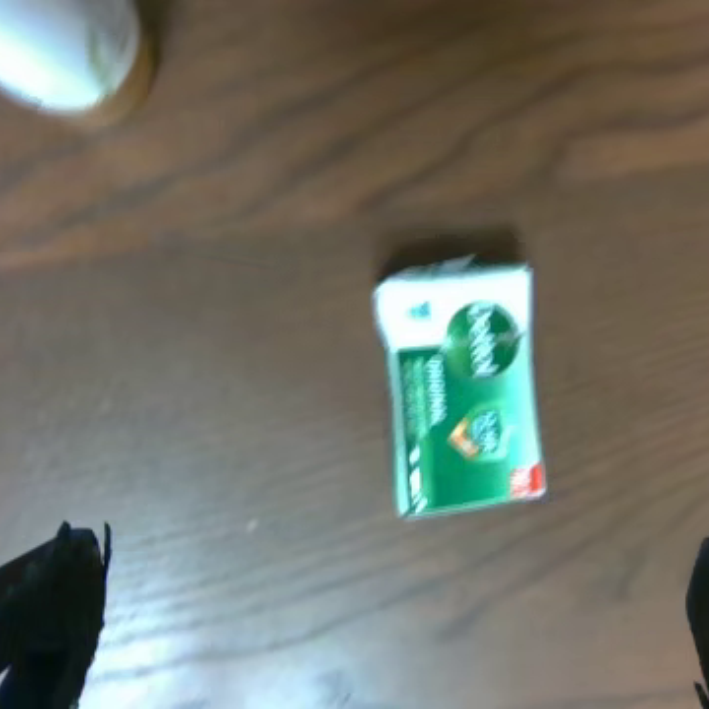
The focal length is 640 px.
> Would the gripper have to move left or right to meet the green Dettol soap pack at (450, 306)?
right
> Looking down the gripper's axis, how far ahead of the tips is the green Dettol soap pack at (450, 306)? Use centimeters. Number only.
14.0
